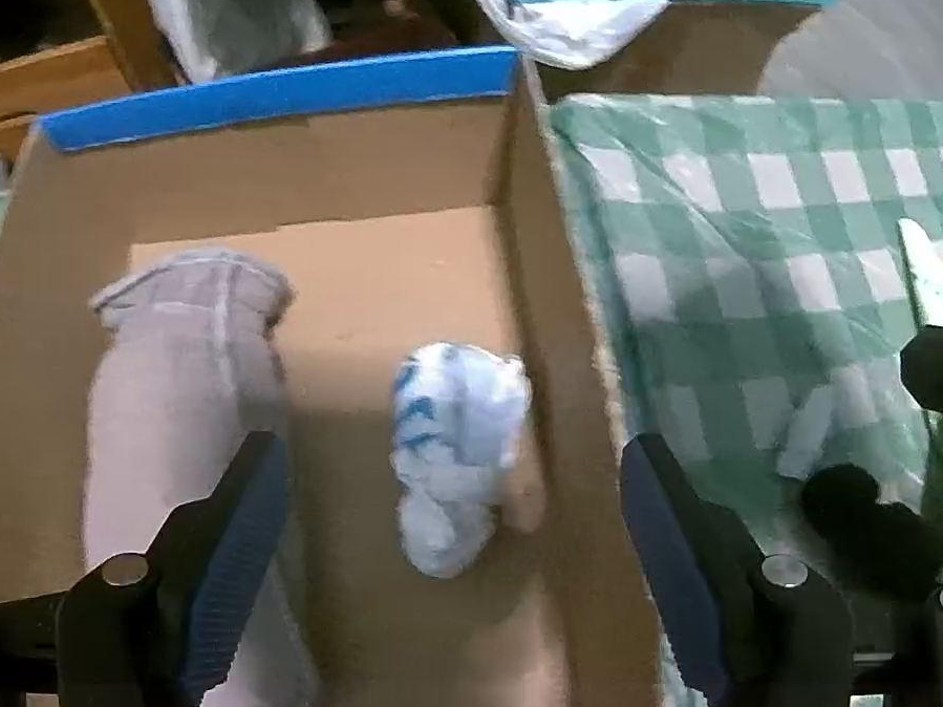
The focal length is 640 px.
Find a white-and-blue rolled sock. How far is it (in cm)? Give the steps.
Position in the image: (456, 450)
Opposite edges: (455, 576), (463, 344)
Apparent span = √((463 - 455)² + (576 - 344)²) = 232 px
Physical span ≈ 9.4 cm
Distance from the camera = focal length × physical span / apparent span = 640 × 9.4 / 232 = 25.9 cm
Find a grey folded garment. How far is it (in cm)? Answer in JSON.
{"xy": [184, 387], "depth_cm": 24.4}
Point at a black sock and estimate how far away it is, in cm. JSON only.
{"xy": [865, 523], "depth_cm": 23.3}
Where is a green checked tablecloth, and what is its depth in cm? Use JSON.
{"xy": [750, 251], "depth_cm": 33.1}
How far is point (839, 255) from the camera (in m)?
0.335
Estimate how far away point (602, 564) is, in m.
0.190
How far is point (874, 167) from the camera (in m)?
0.358
